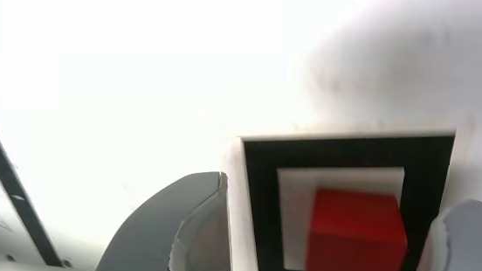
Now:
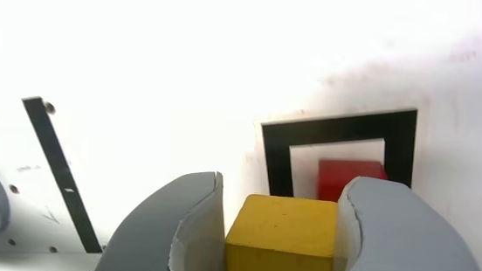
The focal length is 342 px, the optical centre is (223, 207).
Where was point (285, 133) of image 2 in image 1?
[274, 152]
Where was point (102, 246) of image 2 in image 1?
[62, 259]
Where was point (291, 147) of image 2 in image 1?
[279, 170]
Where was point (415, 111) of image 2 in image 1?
[451, 136]
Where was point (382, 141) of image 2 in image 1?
[401, 171]
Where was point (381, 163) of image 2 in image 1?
[396, 198]
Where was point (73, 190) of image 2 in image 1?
[23, 197]
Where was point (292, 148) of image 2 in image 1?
[281, 171]
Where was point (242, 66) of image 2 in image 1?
[216, 60]
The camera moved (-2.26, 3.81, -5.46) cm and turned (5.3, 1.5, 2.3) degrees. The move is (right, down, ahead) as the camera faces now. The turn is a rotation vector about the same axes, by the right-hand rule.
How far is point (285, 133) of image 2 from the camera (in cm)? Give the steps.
In image 1: (274, 152)
Lens distortion: small
With the camera's turn undone = (274, 152) rotated by (-5.3, -1.5, -2.3) degrees = (263, 182)
Shift in y = 182 - 133 = 49 px
Pixels from centre = 182 - 207 = -25 px
Depth = (focal length * move down - pixels from centre * move ahead) / shift = (342 * 3.81 - (-25) * (-5.46)) / 49 = (1303.02 - 136.5) / 49 = 1166.52 / 49 = 23.8 cm
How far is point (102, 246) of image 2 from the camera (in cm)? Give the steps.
In image 1: (62, 259)
Lens distortion: small
With the camera's turn undone = (62, 259) rotated by (-5.3, -1.5, -2.3) degrees = (51, 300)
Shift in y = 300 - 246 = 54 px
Pixels from centre = 300 - 207 = 93 px
Depth = (focal length * move down - pixels from centre * move ahead) / shift = (342 * 3.81 - 93 * (-5.46)) / 54 = (1303.02 - (-507.78)) / 54 = 1810.8 / 54 = 33.5 cm
